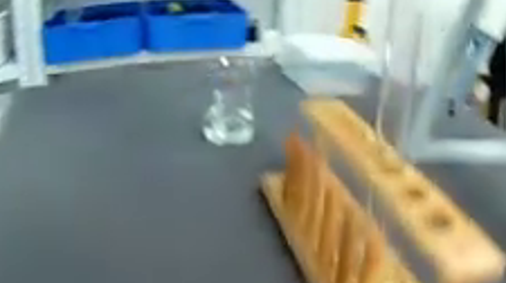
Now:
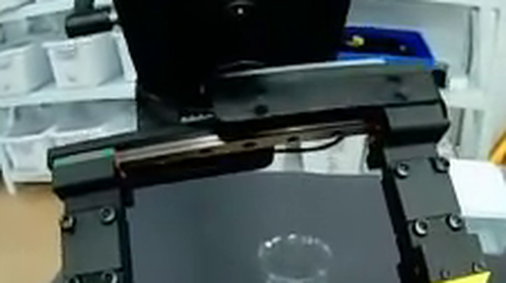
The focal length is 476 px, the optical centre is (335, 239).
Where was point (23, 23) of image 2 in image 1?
out of view
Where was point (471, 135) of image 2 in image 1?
hidden
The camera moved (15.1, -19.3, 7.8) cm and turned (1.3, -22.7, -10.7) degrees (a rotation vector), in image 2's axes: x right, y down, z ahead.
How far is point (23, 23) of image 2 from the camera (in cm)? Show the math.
In image 1: out of view, so can't triangulate
Estimated depth ≈ 200.6 cm
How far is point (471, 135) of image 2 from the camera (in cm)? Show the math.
In image 1: hidden, so can't triangulate
Estimated depth ≈ 219.2 cm
